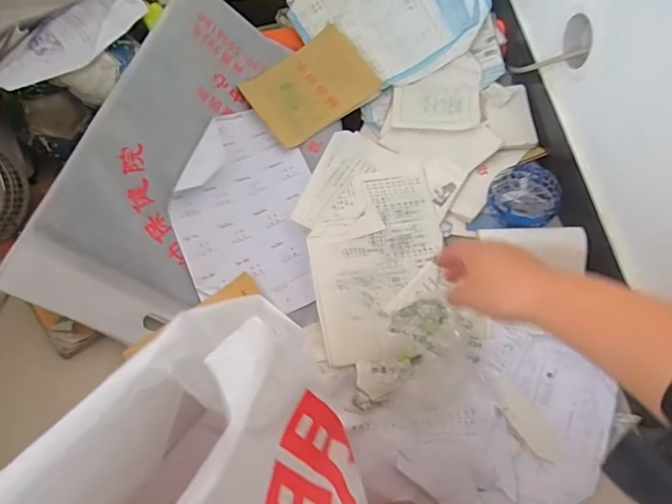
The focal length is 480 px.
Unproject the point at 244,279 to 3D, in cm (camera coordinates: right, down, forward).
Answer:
(-12.2, 3.6, 64.0)

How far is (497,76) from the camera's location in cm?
76.9

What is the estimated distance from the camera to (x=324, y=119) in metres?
0.74

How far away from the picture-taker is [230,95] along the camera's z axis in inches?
28.09

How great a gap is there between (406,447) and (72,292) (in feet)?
1.42

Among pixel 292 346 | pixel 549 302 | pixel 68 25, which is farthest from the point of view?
pixel 68 25

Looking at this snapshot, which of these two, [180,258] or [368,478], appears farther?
[180,258]

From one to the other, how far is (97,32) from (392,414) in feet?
1.93

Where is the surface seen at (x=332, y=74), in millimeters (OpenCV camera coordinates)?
(-5, -277, 751)

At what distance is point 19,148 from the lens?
27.64 inches

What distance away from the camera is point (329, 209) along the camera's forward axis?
661 millimetres

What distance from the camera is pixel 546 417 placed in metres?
0.57

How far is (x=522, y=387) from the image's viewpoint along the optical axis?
1.942ft

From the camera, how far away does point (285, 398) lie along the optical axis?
1.273ft

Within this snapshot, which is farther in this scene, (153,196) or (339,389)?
(153,196)

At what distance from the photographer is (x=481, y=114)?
2.442 ft

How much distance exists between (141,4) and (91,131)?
0.641 feet

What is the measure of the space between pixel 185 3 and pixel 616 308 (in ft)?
2.21

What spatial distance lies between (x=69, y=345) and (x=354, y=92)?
21.12 inches

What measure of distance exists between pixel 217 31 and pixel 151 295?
0.40m

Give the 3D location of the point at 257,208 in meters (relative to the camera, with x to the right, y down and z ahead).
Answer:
(-0.113, -0.063, 0.689)

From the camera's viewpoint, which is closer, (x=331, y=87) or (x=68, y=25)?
(x=68, y=25)

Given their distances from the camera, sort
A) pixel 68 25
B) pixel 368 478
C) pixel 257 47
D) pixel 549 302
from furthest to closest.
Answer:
pixel 257 47 > pixel 68 25 > pixel 368 478 > pixel 549 302
